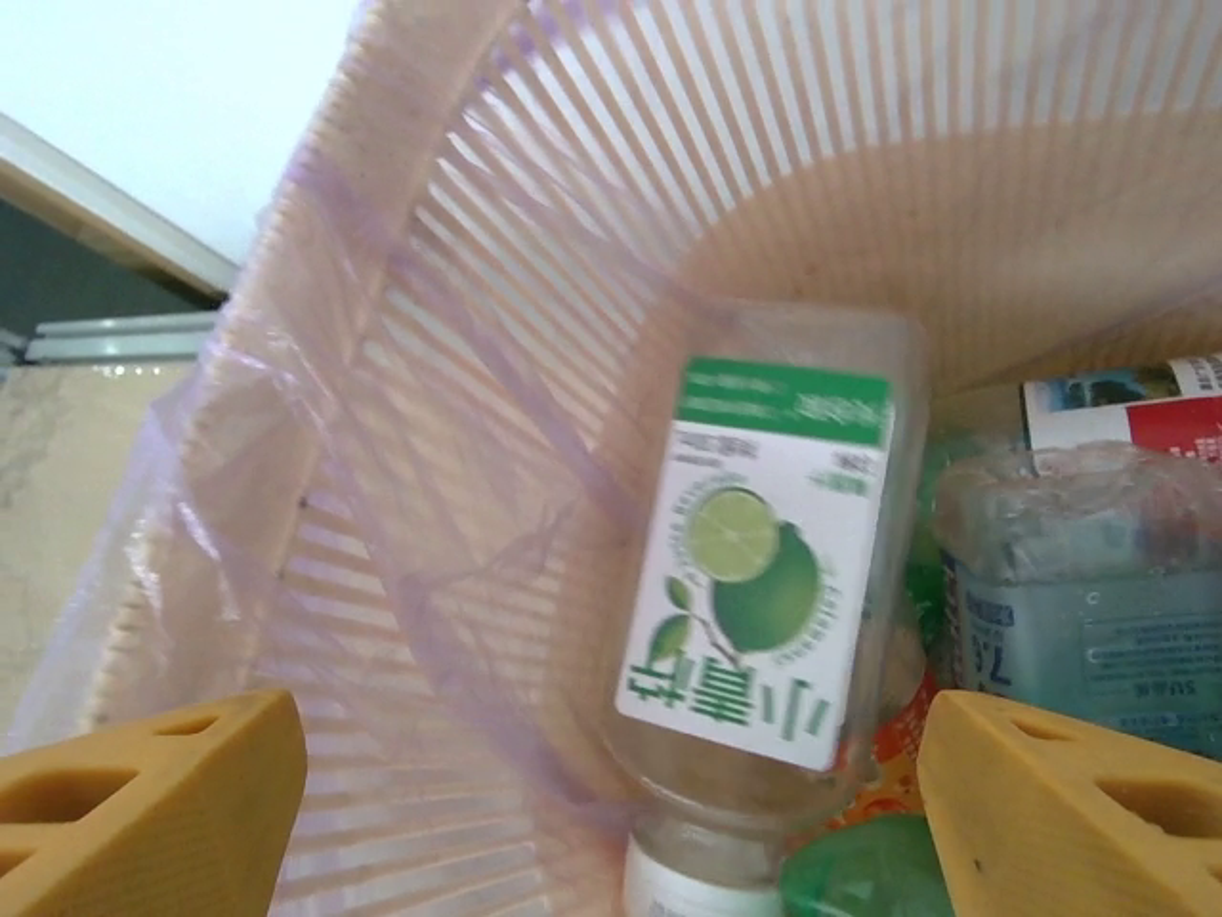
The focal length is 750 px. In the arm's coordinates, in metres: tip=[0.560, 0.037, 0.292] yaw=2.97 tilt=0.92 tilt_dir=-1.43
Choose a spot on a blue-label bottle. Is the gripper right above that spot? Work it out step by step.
Blue-label bottle: at (1079, 593)
Where the gripper would land: (754, 743)
Offset right in the image ≈ 0.072 m
Offset up in the image ≈ 0.033 m
Image right, in the arm's axes = (cos(yaw), sin(yaw)) = (cos(2.97), sin(2.97)) = (-0.985, 0.171)
Image up, in the arm's axes = (-sin(yaw), cos(yaw)) = (-0.171, -0.985)
Move = offset right × image right + offset up × image up = 0.072 × (-0.985, 0.171) + 0.033 × (-0.171, -0.985) = (-0.077, -0.020) m
New position = tip + move = (0.560, 0.037) + (-0.077, -0.020) = (0.483, 0.017) m
Length of the move = √((-0.077)² + (-0.020)²) = 0.080 m
Lined up (within 0.02 m)? 0.080 ≥ 0.02, so no
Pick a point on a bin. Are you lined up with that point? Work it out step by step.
Bin: at (382, 497)
Where the gripper would land: (754, 743)
Offset right in the image ≈ -0.042 m
Offset up in the image ≈ 0.036 m
Image right, in the arm's axes = (cos(yaw), sin(yaw)) = (cos(2.97), sin(2.97)) = (-0.985, 0.171)
Image up, in the arm's axes = (-sin(yaw), cos(yaw)) = (-0.171, -0.985)
Move = offset right × image right + offset up × image up = -0.042 × (-0.985, 0.171) + 0.036 × (-0.171, -0.985) = (0.035, -0.043) m
New position = tip + move = (0.560, 0.037) + (0.035, -0.043) = (0.595, -0.006) m
Length of the move = √(0.035² + (-0.043)²) = 0.055 m
Lined up (within 0.02 m)? 0.055 ≥ 0.02, so no
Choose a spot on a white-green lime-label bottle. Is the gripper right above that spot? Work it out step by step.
White-green lime-label bottle: at (764, 574)
Where the gripper would land: (754, 743)
Offset right in the image ≈ 0.005 m
Offset up in the image ≈ 0.037 m
Image right, in the arm's axes = (cos(yaw), sin(yaw)) = (cos(2.97), sin(2.97)) = (-0.985, 0.171)
Image up, in the arm's axes = (-sin(yaw), cos(yaw)) = (-0.171, -0.985)
Move = offset right × image right + offset up × image up = 0.005 × (-0.985, 0.171) + 0.037 × (-0.171, -0.985) = (-0.011, -0.036) m
New position = tip + move = (0.560, 0.037) + (-0.011, -0.036) = (0.549, 0.001) m
Length of the move = √((-0.011)² + (-0.036)²) = 0.038 m
Lined up (within 0.02 m)? 0.038 ≥ 0.02, so no
